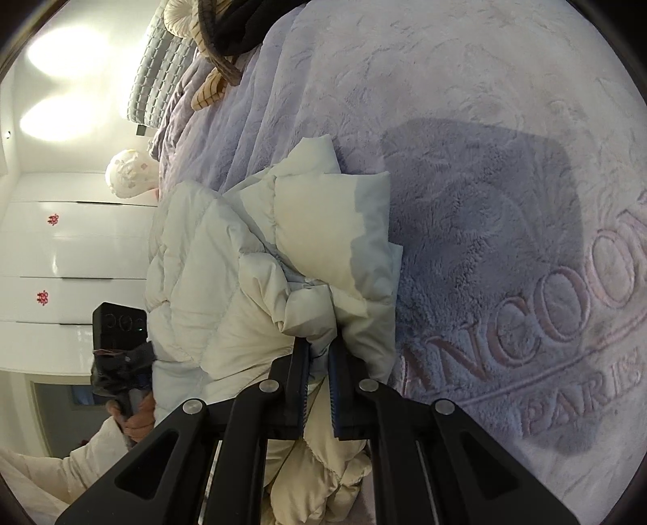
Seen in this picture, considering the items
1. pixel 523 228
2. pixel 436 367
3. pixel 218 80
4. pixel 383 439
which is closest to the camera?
pixel 383 439

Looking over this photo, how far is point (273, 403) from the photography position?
7.4 cm

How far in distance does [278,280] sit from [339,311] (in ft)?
0.108

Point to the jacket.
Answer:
(251, 258)

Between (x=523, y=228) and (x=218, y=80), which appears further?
(x=218, y=80)

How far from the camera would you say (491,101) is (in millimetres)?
71

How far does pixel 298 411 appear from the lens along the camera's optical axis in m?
0.072

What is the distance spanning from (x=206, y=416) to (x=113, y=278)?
2.191m

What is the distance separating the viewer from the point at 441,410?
6.2cm

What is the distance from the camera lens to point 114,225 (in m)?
1.634

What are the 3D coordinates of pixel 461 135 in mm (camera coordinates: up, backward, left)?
(67, -91, -70)

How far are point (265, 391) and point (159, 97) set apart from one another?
1.965 metres

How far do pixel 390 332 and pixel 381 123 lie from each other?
0.123 meters

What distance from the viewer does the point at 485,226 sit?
94 mm

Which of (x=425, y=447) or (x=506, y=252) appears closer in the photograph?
(x=425, y=447)

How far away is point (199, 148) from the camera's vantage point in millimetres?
573

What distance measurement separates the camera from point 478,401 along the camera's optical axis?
9.3 centimetres

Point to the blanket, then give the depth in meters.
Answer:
(505, 201), 0.082 meters

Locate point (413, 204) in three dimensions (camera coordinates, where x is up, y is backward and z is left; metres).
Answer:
(0.038, -0.121, -0.051)
